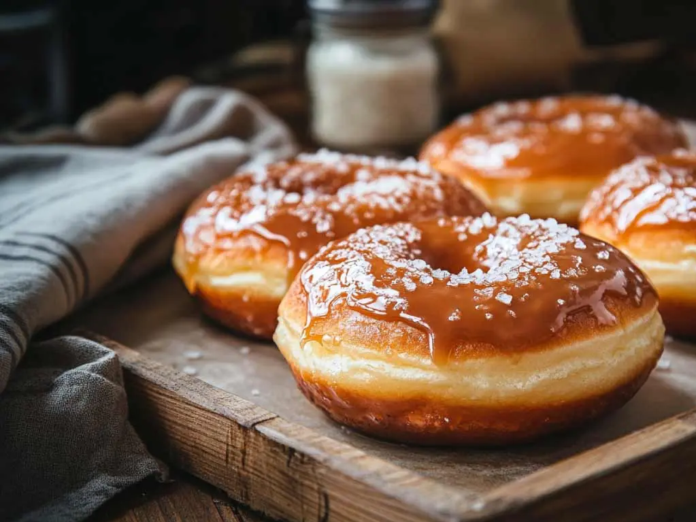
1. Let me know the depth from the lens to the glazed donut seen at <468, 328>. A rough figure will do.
about 36 centimetres
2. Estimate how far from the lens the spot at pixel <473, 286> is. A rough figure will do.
about 37 centimetres
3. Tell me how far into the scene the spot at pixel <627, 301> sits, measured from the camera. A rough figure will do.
about 38 centimetres
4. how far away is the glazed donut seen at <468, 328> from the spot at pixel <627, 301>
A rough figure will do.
about 5 centimetres
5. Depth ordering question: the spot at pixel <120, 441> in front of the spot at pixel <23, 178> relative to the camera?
yes
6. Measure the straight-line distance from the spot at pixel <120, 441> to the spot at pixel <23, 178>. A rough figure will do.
about 17 centimetres
